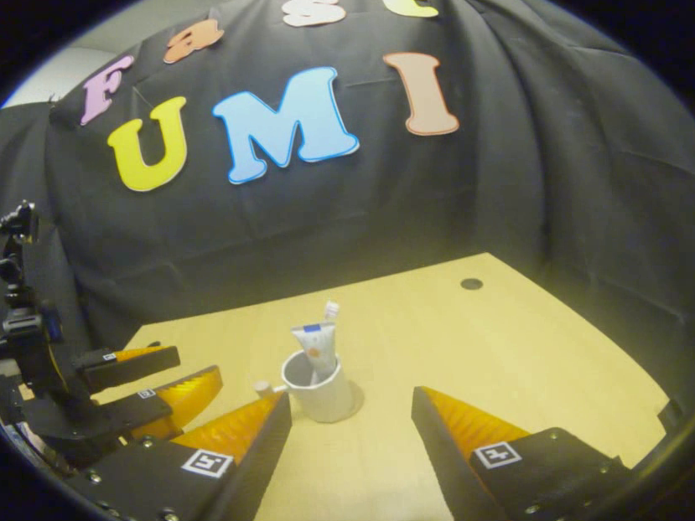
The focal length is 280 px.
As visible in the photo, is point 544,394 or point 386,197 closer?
point 544,394

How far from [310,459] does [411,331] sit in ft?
0.945

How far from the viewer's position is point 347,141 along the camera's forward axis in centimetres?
60.6

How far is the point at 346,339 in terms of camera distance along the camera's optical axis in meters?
0.459

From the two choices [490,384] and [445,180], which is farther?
[445,180]

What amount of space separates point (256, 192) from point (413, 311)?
18.84 inches

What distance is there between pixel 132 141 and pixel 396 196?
0.787 m

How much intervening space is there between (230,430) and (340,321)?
437 millimetres

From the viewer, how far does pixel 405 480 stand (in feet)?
0.609

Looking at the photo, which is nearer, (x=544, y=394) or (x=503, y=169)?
(x=544, y=394)

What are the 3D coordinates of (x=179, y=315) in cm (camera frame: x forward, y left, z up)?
(72.6, 52.0, -17.5)

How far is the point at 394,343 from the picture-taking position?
0.425m

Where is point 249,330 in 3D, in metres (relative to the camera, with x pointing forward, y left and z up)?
(0.546, 0.210, -0.165)

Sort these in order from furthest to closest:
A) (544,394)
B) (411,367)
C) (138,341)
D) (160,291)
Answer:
(160,291) > (138,341) > (411,367) > (544,394)

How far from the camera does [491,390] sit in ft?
0.923

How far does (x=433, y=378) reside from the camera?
12.99 inches

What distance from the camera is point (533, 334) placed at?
357 millimetres

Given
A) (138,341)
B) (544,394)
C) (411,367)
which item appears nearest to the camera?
(544,394)

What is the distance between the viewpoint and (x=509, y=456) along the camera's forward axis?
0.058m

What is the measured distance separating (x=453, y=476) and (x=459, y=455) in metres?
0.011

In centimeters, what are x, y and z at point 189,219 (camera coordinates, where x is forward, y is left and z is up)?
(64.3, 41.2, 13.7)

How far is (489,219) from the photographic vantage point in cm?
69.5

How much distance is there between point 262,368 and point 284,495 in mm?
256
